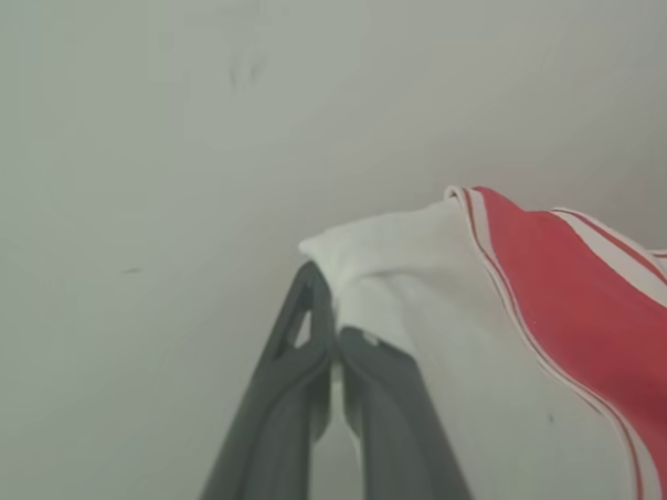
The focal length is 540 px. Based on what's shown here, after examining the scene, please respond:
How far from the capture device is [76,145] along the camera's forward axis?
0.31 metres

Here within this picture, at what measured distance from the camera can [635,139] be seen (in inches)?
14.62

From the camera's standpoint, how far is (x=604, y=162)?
37.7cm

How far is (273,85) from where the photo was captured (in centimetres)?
31.0

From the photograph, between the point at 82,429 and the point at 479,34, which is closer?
the point at 479,34

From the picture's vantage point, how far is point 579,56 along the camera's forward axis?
1.092ft

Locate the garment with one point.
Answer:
(648, 332)

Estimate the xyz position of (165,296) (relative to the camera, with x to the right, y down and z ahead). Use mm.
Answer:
(-111, 31, 368)

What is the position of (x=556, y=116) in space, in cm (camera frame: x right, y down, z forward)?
(14.9, -8.9, 35.1)

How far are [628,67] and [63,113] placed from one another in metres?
0.35

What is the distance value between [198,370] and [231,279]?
0.08m

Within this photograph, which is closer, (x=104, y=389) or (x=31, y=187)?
(x=31, y=187)

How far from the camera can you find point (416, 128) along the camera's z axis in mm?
339

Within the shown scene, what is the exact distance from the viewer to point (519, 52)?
1.065 feet

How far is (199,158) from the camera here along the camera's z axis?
0.32m

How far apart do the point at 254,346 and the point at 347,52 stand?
0.22m

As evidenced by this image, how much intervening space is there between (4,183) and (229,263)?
0.447ft
